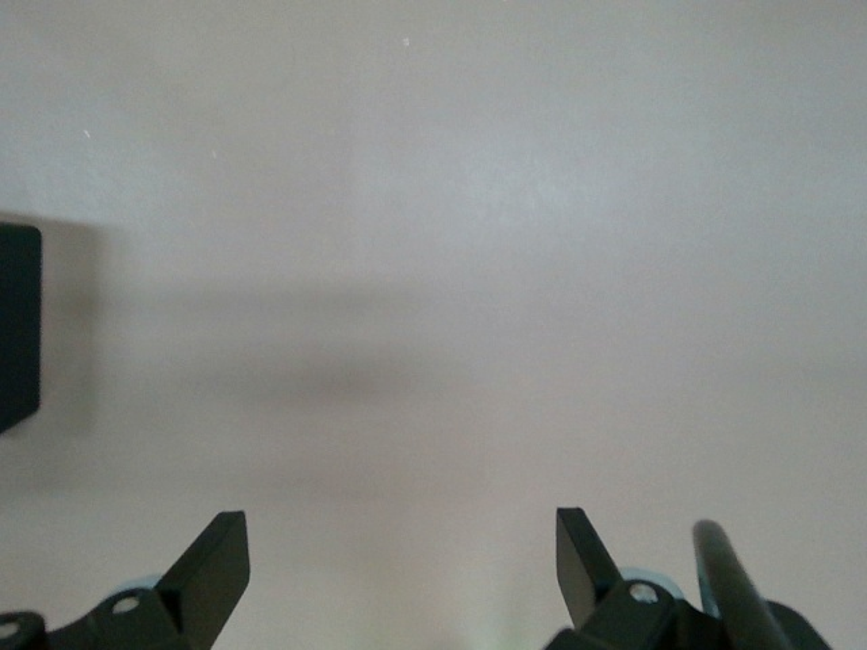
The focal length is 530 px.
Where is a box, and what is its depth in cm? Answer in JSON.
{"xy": [15, 327], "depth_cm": 55.5}
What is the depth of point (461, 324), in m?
0.610
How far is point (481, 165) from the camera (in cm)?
57.6
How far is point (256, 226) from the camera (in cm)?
58.8
